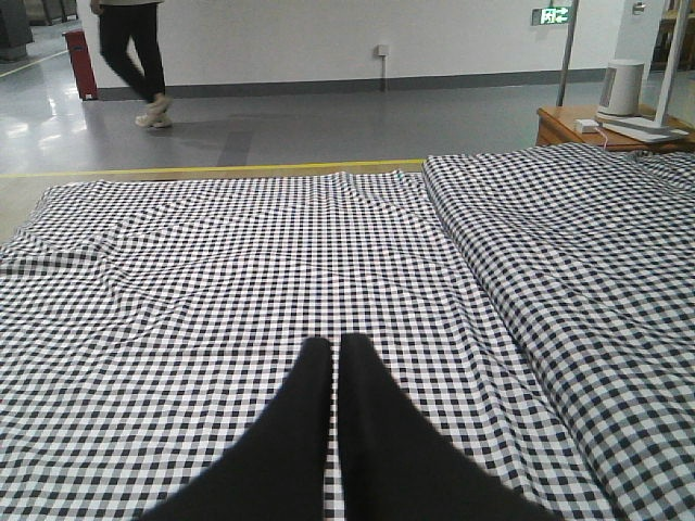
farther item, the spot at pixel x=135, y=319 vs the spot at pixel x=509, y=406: spot at pixel x=135, y=319
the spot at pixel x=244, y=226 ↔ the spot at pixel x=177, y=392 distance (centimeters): 52.5
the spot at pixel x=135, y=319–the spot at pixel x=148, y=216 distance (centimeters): 42.8
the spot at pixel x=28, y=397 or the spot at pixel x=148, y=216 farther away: spot at pixel x=148, y=216
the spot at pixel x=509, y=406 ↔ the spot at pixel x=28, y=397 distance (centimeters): 64.0
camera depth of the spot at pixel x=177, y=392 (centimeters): 73.3
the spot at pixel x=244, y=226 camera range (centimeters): 120.2
